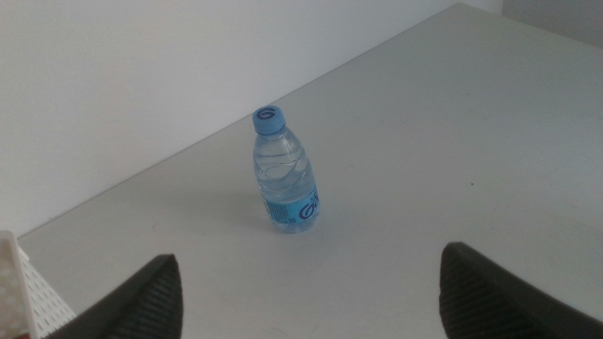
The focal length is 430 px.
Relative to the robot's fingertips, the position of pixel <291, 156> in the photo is higher.
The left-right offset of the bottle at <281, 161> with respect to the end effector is 2.5 centimeters left.
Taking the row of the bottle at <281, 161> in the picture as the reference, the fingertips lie below it.
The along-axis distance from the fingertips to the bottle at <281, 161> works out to 31.8 centimeters.
